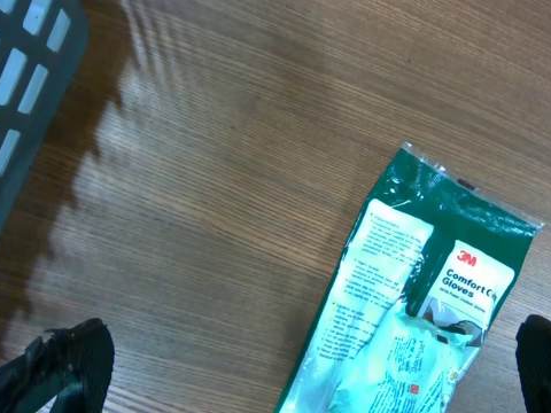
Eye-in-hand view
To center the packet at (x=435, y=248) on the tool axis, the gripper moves 8 cm to the right and 7 cm down.
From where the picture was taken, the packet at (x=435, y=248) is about 27 cm away.
